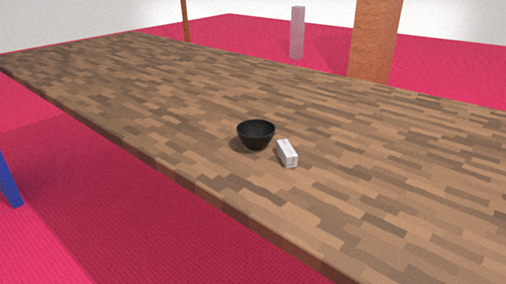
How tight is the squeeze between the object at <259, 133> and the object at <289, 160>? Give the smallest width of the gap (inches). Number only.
0.4
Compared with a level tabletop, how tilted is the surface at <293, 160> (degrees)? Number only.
89
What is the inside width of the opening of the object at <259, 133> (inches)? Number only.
3.1
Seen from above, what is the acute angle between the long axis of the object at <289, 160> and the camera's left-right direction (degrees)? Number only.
77
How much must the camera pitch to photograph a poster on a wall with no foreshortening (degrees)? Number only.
31
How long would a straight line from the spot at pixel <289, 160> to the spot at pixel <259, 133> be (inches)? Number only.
4.8
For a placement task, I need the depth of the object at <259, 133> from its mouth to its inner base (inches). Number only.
1.6
